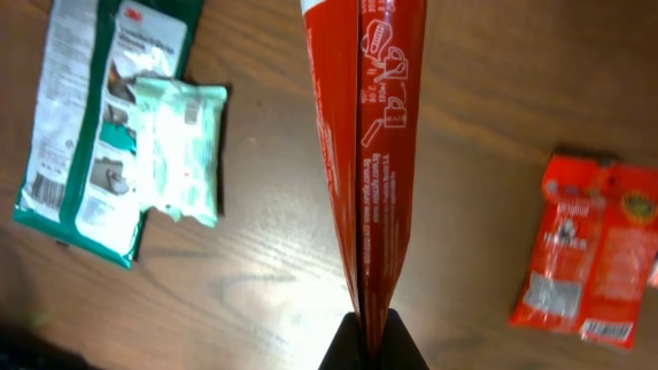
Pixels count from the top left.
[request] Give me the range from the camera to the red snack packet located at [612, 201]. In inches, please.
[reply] 12.0 in
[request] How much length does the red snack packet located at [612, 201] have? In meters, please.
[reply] 0.149 m
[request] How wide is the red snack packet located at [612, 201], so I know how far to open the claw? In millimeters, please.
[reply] 93 mm
